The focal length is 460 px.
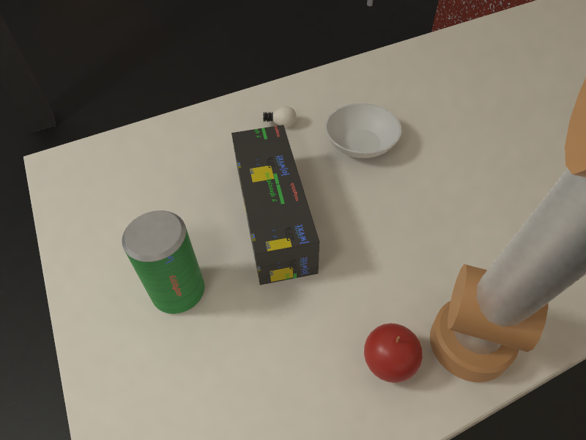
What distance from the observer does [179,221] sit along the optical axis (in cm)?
48.1

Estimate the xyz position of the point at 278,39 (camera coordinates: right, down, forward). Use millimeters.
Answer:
(-65, -824, 2093)

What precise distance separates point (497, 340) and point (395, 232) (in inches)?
8.54

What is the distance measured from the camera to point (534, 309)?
0.371m

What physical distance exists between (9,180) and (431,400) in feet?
5.241

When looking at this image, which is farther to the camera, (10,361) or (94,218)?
(10,361)

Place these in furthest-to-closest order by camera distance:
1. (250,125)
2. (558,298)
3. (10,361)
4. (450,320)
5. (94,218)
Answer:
(10,361), (250,125), (94,218), (558,298), (450,320)

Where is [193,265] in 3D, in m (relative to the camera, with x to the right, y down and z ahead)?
(-0.111, 0.050, 0.509)

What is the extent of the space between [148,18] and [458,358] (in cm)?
227.3

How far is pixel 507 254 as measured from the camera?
1.139 feet

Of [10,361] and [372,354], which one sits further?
[10,361]

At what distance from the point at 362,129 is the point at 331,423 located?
1.496 ft

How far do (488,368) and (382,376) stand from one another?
108 mm

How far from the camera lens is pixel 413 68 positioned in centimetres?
85.3

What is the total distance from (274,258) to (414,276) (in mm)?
182

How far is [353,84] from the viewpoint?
826mm

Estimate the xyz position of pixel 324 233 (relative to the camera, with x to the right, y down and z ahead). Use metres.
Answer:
(0.043, 0.018, 0.619)

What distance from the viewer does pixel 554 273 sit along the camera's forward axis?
1.001ft

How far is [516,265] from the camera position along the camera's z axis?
1.094 ft

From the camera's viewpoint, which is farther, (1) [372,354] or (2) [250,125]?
(2) [250,125]

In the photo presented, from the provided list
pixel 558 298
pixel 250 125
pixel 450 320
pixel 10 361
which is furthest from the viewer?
pixel 10 361

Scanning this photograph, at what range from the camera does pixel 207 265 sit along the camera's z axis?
1.939 ft

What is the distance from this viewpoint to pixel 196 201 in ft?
2.166
